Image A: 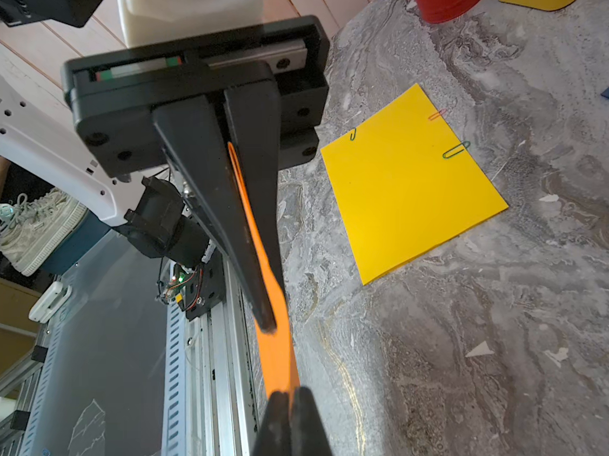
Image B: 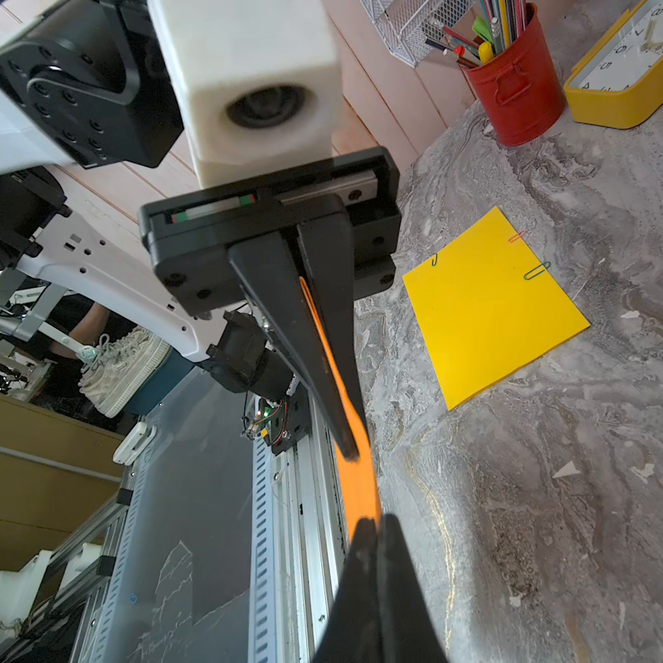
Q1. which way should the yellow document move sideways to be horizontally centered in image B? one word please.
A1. left

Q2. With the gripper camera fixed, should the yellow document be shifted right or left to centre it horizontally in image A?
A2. left

